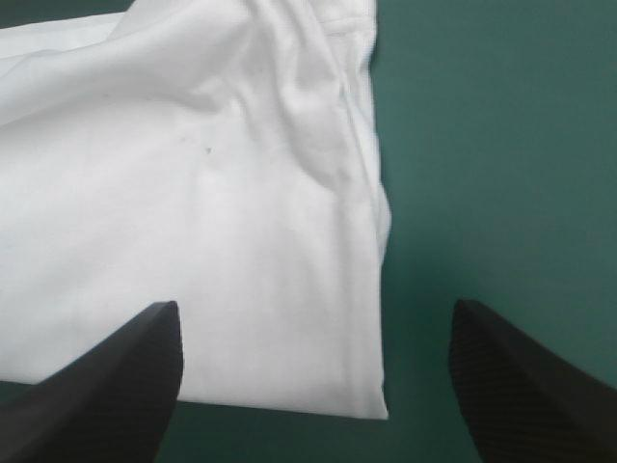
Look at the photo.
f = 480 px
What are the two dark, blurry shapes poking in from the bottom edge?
The gripper's fingers
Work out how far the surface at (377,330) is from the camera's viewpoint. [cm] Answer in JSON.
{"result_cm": 21.9}
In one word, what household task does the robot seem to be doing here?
Folding
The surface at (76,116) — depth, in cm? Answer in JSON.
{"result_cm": 26.9}
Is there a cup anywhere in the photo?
No, there is no cup in view.
